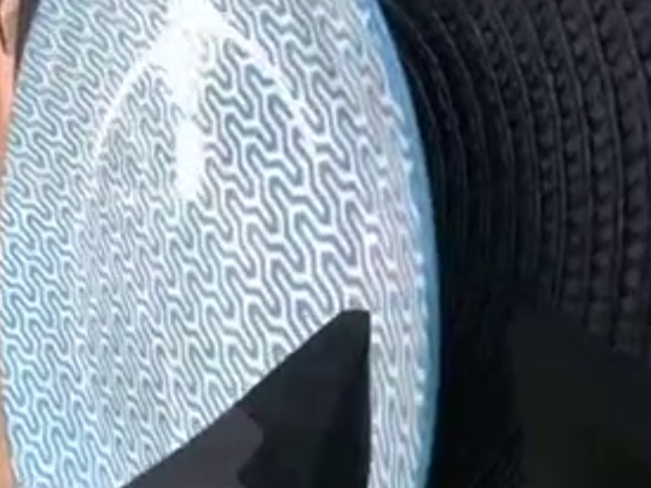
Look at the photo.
pixel [529, 86] range from camera:
122 millimeters
pixel [320, 482] range from camera:
63 millimeters
pixel [50, 29] range from camera:
240 millimeters
